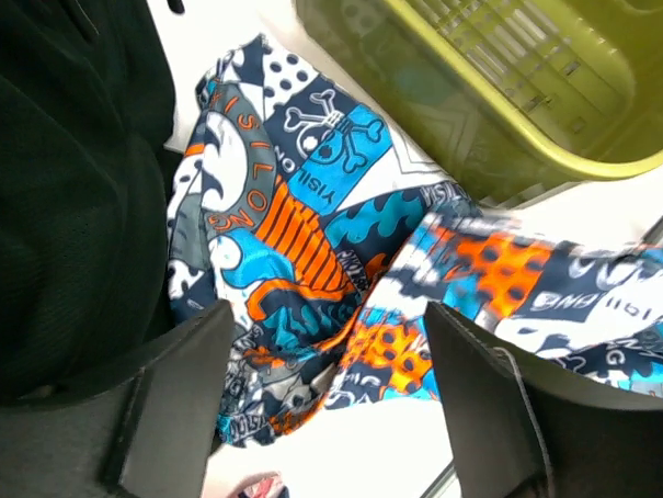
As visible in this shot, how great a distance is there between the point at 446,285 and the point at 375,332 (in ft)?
0.239

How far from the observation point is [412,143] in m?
0.409

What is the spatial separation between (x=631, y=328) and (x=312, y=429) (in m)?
0.272

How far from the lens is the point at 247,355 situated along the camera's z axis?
0.328m

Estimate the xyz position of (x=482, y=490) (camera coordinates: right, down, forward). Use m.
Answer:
(0.035, 0.055, 0.095)

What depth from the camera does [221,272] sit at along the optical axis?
1.167ft

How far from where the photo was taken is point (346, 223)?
393mm

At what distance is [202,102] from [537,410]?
1.423 feet

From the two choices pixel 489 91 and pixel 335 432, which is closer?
pixel 489 91

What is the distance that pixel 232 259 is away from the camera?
0.357 meters

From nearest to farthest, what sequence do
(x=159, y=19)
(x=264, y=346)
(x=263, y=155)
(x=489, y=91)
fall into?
(x=489, y=91), (x=264, y=346), (x=263, y=155), (x=159, y=19)

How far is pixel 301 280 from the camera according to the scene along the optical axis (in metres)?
0.370

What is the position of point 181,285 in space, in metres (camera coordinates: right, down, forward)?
(-0.120, 0.029, 0.341)

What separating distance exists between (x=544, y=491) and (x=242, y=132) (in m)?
0.360

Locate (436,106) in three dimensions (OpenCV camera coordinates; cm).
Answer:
(8.6, -11.6, 34.9)

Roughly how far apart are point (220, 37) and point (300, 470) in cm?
44.3

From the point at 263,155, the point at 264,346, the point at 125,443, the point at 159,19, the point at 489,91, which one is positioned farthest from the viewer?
the point at 159,19

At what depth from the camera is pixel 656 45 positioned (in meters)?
0.422

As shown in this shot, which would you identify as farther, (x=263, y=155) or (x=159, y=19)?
(x=159, y=19)

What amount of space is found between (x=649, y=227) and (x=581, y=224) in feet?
0.255

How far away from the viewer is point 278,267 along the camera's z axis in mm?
371

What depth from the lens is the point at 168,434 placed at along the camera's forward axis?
0.092m

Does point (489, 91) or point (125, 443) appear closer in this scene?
point (125, 443)
